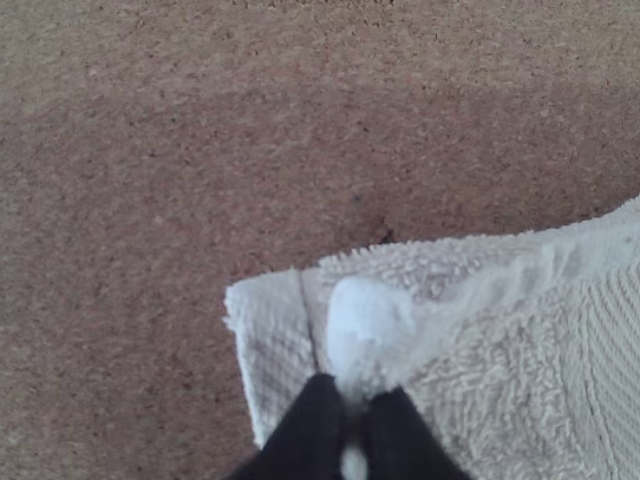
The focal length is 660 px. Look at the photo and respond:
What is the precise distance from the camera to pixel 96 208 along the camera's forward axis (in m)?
0.135

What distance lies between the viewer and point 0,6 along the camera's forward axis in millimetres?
138

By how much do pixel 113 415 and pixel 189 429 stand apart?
0.057 feet

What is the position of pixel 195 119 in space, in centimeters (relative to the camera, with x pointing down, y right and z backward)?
(-2.6, -2.7, -13.9)

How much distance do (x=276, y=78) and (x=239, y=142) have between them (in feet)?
0.055

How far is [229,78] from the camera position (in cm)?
14.0

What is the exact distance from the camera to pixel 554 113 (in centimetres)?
14.7

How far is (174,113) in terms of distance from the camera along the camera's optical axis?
138mm

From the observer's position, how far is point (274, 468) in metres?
0.070

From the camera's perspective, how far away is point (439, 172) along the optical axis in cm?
14.2

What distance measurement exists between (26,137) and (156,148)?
0.109 feet

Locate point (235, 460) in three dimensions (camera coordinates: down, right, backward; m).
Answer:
(0.047, -0.019, -0.132)

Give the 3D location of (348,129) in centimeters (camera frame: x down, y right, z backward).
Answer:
(-2.4, 0.6, -14.1)

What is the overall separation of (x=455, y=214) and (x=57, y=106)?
0.095 metres

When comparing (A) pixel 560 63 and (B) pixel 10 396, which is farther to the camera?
(A) pixel 560 63

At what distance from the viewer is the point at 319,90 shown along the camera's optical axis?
0.142m

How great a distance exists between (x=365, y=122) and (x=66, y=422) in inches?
3.74

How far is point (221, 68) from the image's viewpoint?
0.140 m
